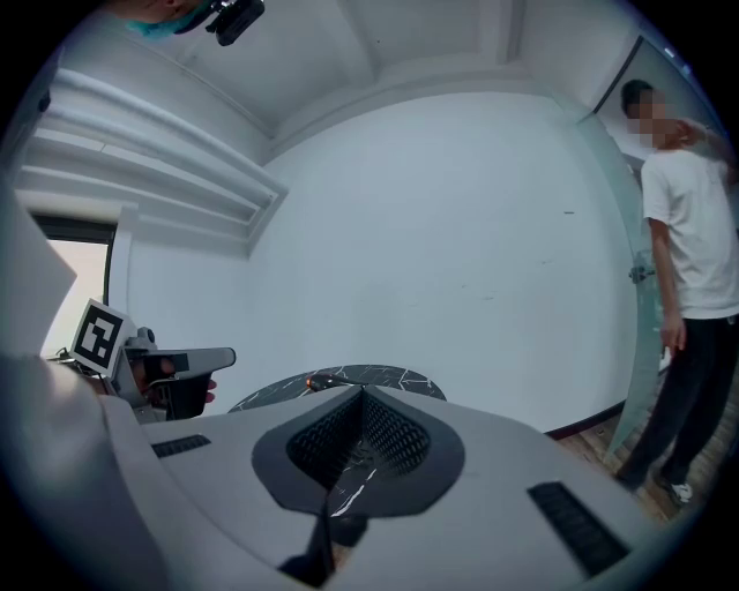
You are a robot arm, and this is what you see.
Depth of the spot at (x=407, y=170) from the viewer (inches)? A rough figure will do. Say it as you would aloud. Thirty-four inches.
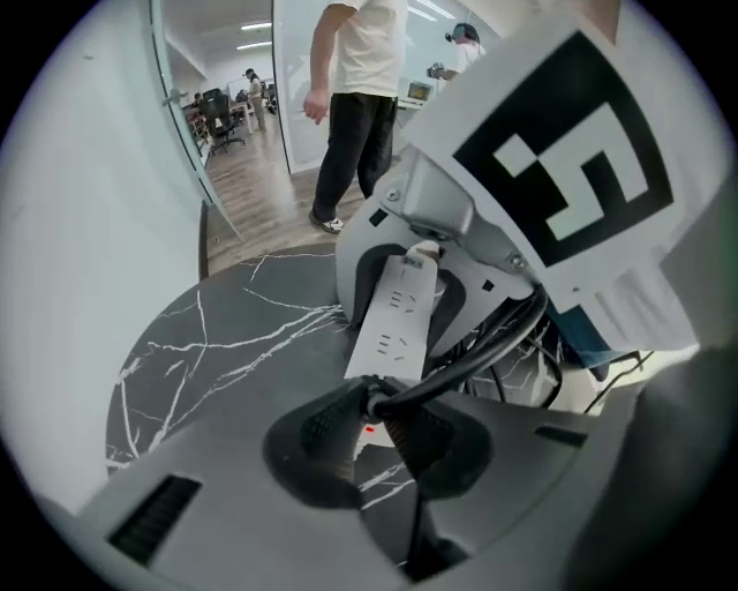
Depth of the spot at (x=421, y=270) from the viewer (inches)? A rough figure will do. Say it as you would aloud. Six inches.
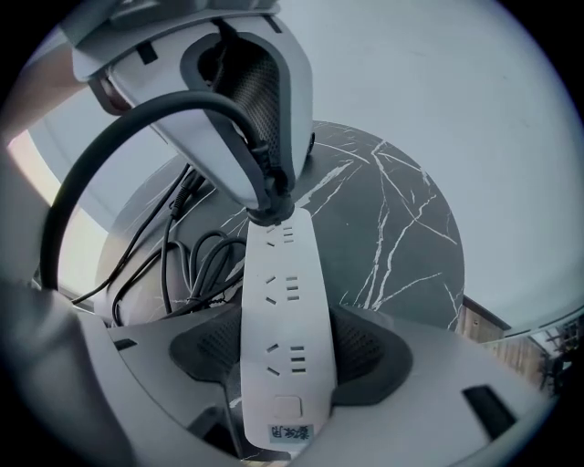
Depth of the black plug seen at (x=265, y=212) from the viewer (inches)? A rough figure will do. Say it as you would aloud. Three inches.
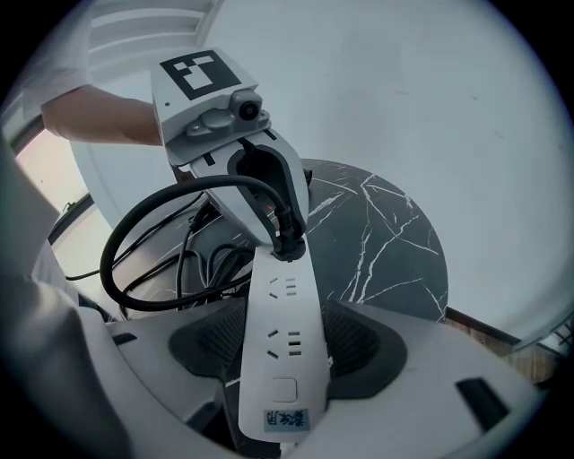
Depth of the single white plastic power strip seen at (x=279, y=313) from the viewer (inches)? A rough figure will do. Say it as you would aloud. Three inches.
